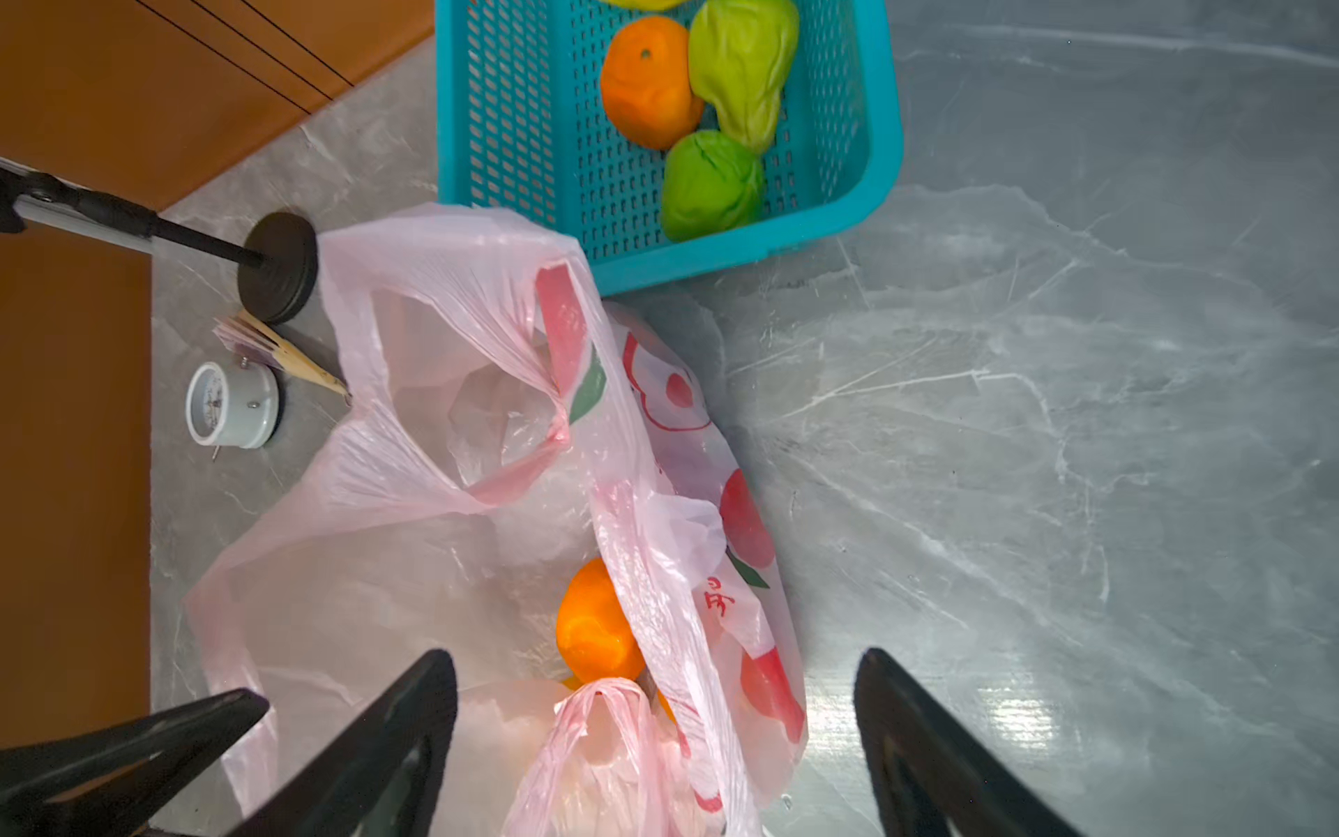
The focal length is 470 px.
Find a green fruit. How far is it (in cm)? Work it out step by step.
Pixel: (713, 169)
Endpoints: (664, 186), (765, 186)
Size in pixels = 765 − 664 = 101 px
True size ≈ 6.2 cm
Distance from the camera = focal length × true size ÷ size in pixels = 470 × 6.2 ÷ 101 = 28.9 cm
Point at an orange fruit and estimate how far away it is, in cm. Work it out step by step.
Pixel: (653, 109)
Endpoints: (602, 95), (688, 76)
Size in pixels = √((688 − 602)² + (95 − 76)²) = 88 px
True size ≈ 6.2 cm
Distance from the camera = focal length × true size ÷ size in pixels = 470 × 6.2 ÷ 88 = 33.1 cm
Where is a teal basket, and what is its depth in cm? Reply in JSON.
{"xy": [537, 155], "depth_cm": 37.0}
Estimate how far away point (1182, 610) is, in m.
0.238
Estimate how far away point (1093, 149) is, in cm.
26.7
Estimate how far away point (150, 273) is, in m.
0.651
